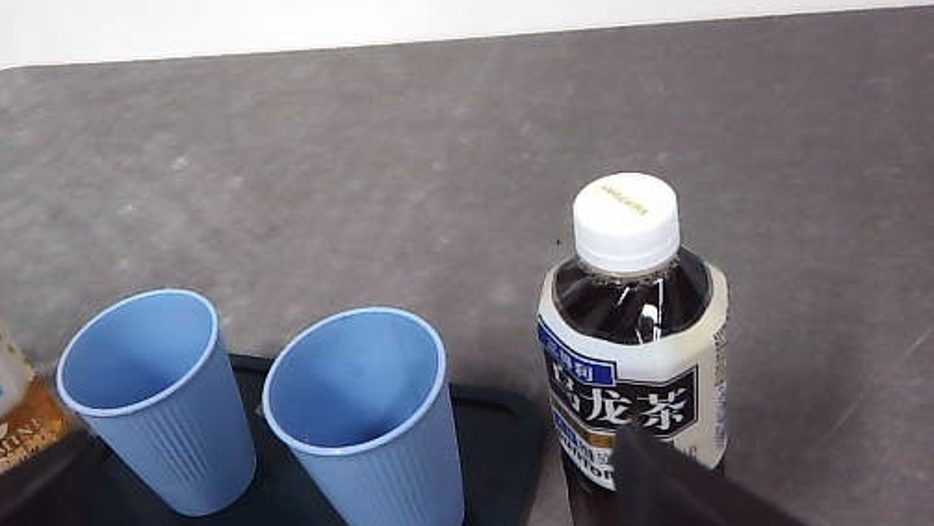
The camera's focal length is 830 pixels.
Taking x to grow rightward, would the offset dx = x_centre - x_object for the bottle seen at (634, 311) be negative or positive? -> negative
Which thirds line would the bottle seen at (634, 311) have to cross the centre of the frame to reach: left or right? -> left
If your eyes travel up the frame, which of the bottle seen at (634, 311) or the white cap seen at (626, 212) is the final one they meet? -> the white cap
